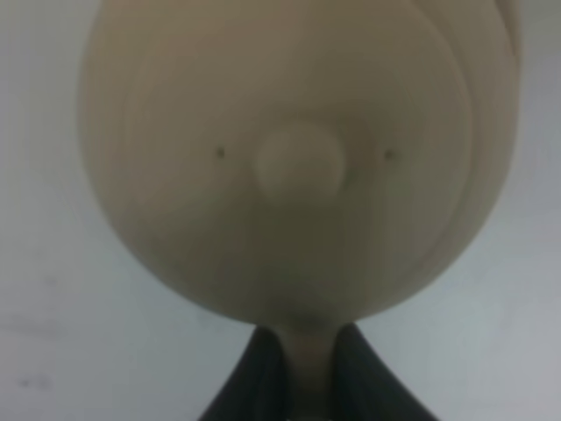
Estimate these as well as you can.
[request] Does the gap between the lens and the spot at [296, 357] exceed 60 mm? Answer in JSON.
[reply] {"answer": true}
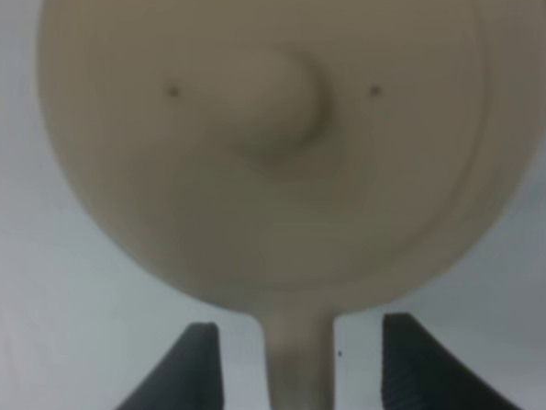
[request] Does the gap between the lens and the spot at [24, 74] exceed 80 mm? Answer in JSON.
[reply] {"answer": true}
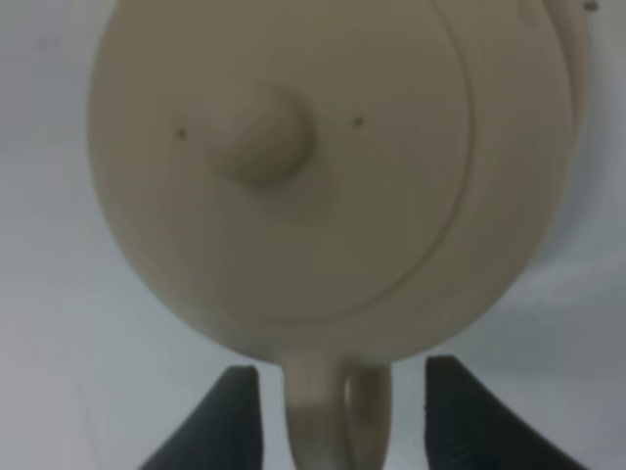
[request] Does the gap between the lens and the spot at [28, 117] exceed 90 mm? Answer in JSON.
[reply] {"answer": true}
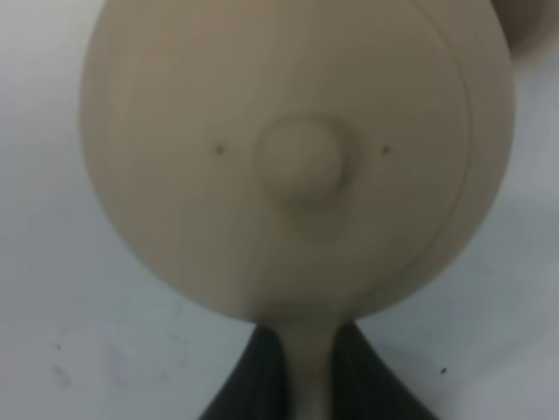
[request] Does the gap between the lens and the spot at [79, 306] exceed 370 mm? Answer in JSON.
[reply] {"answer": false}
